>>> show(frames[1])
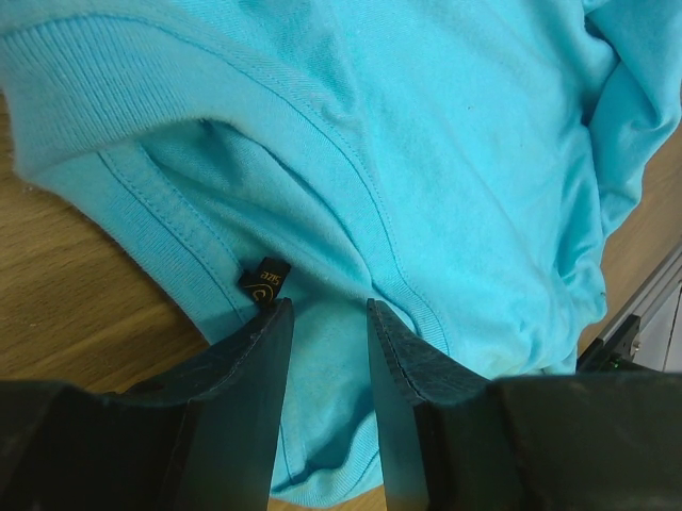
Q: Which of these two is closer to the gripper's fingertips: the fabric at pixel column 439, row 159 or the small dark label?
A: small dark label
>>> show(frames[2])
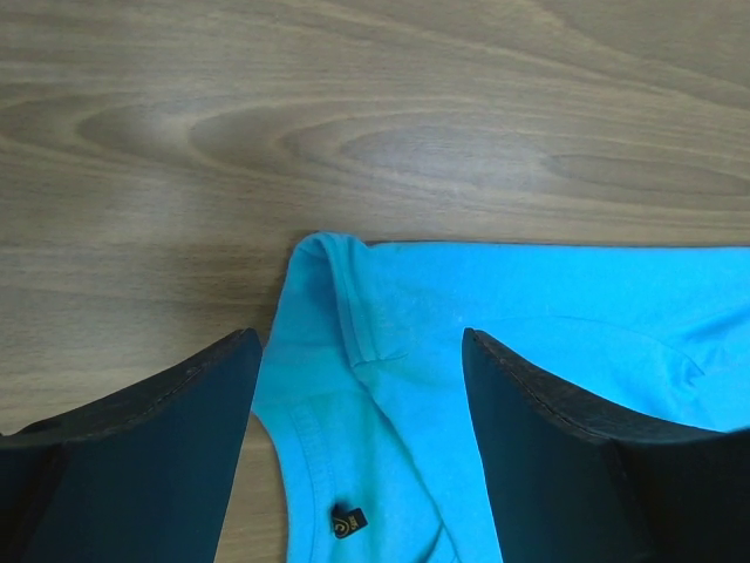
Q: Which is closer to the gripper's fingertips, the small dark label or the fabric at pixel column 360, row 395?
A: fabric
